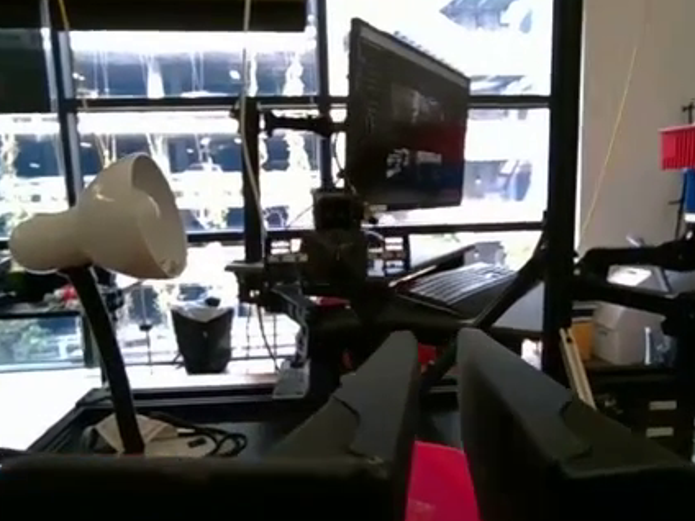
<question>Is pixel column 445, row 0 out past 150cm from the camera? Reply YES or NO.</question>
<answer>YES</answer>
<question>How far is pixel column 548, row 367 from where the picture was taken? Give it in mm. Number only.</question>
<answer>821</answer>
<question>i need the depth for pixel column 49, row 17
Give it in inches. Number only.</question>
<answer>117.0</answer>
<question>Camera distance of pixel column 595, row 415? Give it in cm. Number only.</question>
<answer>6.7</answer>
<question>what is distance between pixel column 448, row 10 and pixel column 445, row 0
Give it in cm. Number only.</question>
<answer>5.8</answer>
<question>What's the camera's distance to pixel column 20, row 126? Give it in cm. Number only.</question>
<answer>310.5</answer>
